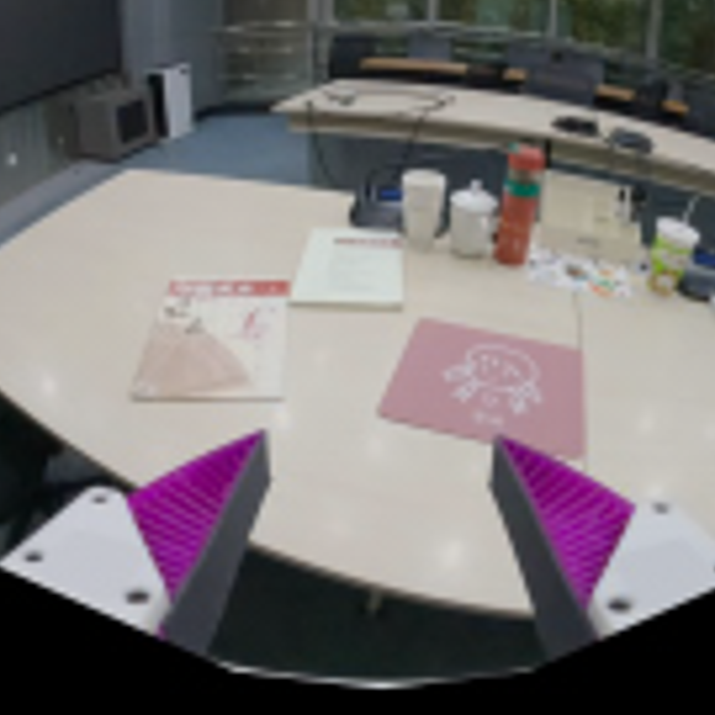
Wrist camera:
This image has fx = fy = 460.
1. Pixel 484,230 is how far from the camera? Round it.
80 cm
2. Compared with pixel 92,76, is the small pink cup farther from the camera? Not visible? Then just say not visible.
not visible
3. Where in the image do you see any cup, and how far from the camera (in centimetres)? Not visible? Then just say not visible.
426,203, 81 cm
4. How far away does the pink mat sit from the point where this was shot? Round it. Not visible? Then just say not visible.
61 cm
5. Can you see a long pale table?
Yes
